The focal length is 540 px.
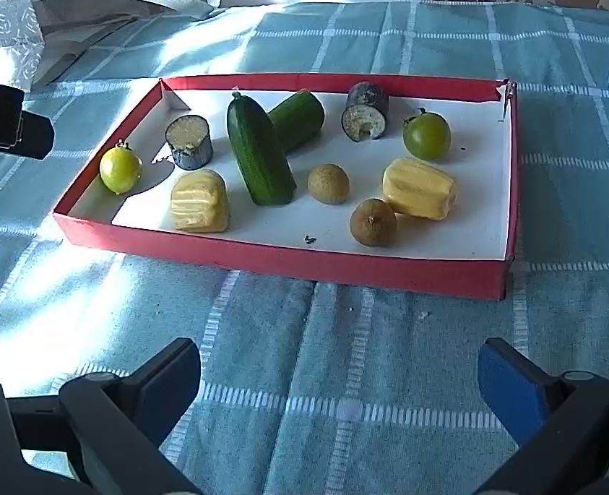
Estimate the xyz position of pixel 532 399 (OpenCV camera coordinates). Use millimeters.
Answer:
(45, 31, 97)

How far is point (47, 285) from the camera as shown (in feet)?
1.20

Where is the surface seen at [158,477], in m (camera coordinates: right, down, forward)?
(-0.019, 0.030, 0.064)

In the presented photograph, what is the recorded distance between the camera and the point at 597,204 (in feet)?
1.11

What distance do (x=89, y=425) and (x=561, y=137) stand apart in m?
0.41

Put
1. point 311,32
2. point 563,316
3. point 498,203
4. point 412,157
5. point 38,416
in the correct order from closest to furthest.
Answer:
1. point 38,416
2. point 563,316
3. point 498,203
4. point 412,157
5. point 311,32

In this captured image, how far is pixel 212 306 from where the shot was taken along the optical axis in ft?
1.08

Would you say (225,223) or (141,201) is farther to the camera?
(141,201)

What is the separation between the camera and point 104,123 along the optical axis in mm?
502

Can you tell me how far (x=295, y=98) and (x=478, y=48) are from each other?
0.22m

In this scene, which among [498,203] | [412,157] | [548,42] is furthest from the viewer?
[548,42]

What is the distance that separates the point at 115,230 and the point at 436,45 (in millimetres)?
364

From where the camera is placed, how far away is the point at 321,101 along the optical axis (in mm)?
444

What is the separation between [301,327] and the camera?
31.1 centimetres

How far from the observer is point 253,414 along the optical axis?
278mm

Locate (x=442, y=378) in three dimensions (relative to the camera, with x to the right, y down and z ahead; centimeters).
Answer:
(7.3, 7.0, 27.6)

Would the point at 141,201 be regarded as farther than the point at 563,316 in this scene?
Yes

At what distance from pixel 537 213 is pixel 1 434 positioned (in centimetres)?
34.2

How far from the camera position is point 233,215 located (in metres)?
0.38

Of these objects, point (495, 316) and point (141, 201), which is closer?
point (495, 316)

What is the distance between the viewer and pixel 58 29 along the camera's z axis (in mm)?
714

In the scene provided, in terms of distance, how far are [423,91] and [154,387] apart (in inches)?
14.53

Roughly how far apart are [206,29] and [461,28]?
0.983 ft
